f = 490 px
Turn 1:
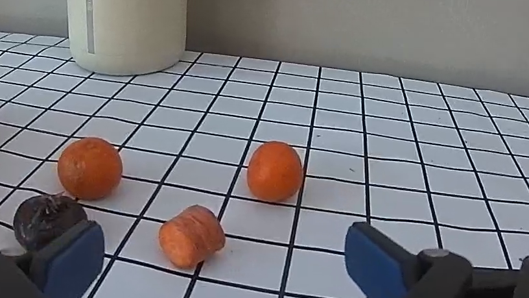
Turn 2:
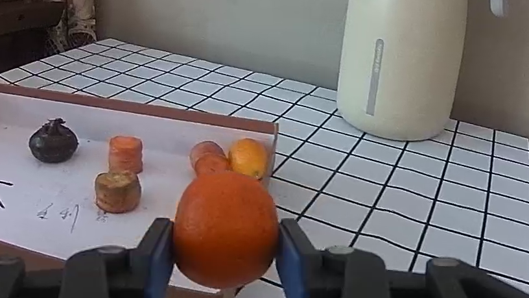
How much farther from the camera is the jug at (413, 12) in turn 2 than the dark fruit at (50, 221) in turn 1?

19.1 cm

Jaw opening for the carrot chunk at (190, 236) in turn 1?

Approx. 3.5 cm

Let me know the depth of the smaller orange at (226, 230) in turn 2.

Approx. 12.7 cm

